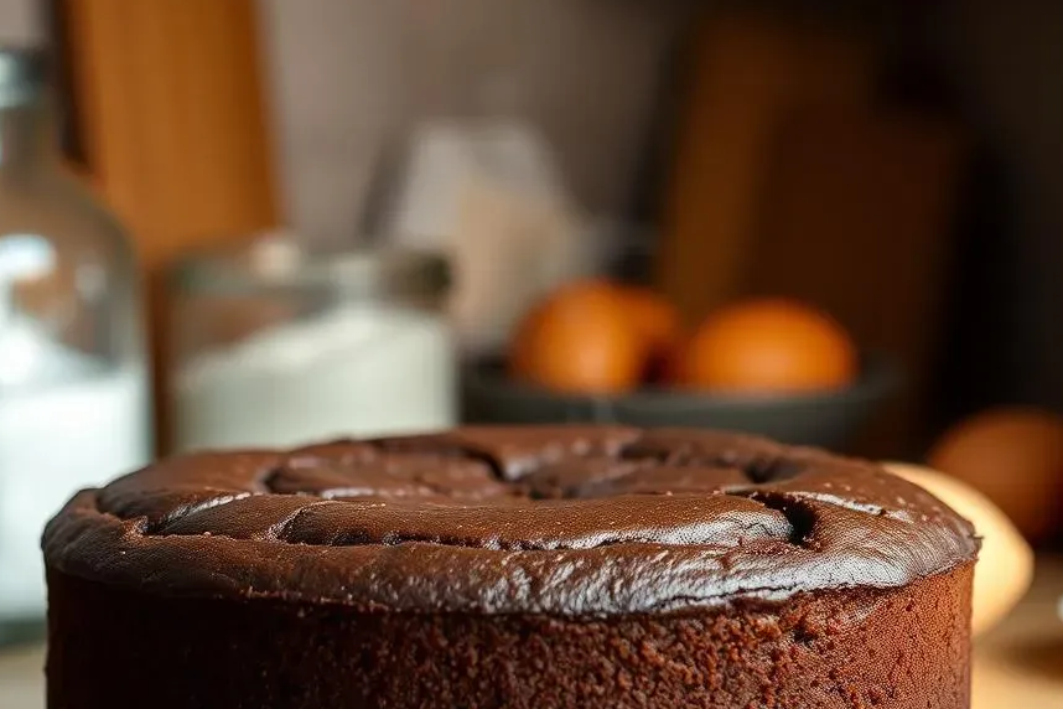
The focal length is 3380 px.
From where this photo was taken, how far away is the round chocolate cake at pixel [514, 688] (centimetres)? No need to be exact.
78
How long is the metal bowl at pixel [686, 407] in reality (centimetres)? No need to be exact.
14
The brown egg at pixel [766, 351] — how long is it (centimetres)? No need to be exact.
6
